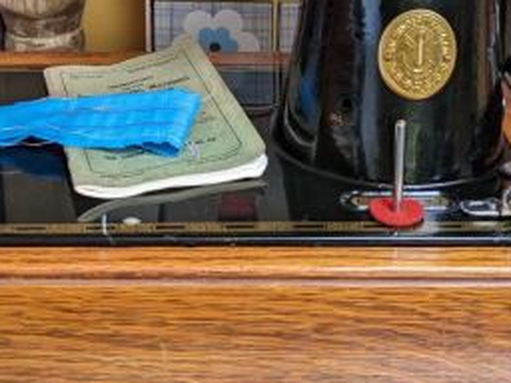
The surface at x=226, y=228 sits 56.2 cm from the camera.
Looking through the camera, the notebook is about 61.4 cm away.
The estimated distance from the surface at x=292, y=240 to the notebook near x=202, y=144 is 7.5 cm.
